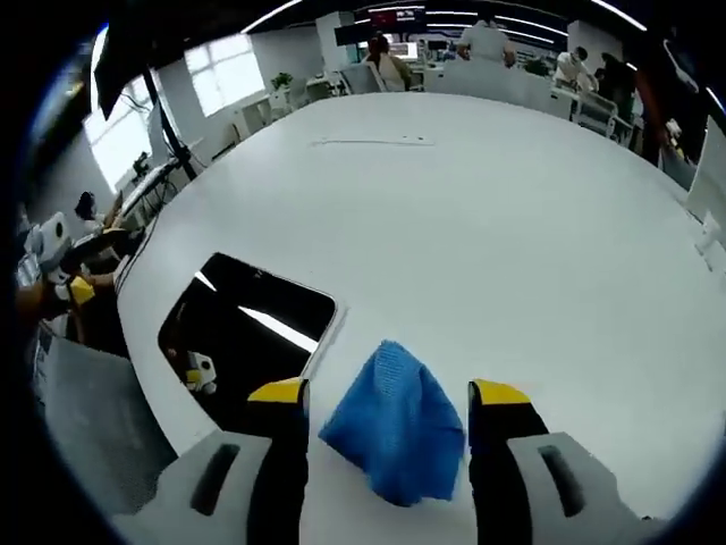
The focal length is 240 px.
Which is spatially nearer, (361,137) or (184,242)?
(184,242)

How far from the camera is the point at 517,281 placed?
200 millimetres

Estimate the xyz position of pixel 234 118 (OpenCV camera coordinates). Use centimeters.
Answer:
(-253.5, -282.4, 303.6)

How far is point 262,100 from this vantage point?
307.2cm

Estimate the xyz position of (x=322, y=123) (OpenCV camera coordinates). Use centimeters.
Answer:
(-17.4, -50.4, 65.8)

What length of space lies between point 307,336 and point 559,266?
0.263 meters

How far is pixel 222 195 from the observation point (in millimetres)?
430

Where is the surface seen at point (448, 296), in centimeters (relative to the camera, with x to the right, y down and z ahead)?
(6.4, 1.8, 20.1)

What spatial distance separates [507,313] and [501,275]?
1.68 inches

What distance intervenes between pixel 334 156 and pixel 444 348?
421 millimetres

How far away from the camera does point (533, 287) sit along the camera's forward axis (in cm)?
19.2

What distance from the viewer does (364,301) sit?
0.210 metres

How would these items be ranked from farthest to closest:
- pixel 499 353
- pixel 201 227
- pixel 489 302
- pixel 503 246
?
pixel 201 227 > pixel 503 246 > pixel 489 302 > pixel 499 353

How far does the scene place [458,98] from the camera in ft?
2.458

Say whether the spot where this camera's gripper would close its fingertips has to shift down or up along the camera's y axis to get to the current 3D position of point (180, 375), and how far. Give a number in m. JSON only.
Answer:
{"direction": "down", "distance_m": 0.050}

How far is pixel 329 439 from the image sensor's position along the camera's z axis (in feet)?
0.360

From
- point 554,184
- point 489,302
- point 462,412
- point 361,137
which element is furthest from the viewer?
point 361,137

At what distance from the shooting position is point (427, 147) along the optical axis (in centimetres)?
41.1

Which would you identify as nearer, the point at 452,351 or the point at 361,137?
the point at 452,351

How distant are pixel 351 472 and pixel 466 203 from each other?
12.16 inches

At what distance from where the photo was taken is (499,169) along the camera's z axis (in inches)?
13.17

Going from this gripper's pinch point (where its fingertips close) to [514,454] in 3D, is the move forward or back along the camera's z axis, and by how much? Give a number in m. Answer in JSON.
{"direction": "back", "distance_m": 0.075}

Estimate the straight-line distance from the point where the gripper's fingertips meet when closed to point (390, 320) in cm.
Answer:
7.0

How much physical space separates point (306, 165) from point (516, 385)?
1.588ft

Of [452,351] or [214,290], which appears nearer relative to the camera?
[452,351]

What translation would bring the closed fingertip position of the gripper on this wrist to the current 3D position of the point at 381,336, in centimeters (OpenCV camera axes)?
(-0.6, -0.7, 5.9)

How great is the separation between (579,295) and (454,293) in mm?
138
